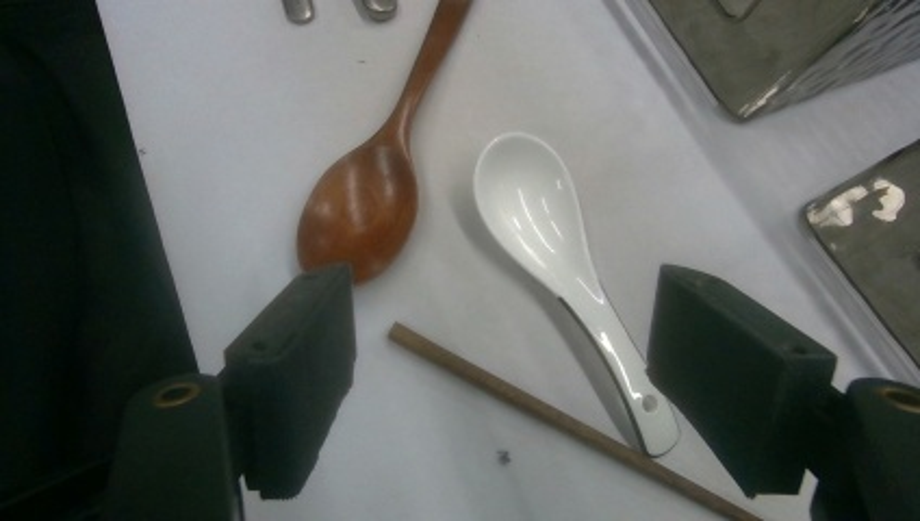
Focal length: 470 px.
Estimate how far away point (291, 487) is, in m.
0.071
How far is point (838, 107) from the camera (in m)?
0.248
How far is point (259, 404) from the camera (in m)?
0.066
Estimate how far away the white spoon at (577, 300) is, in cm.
17.7
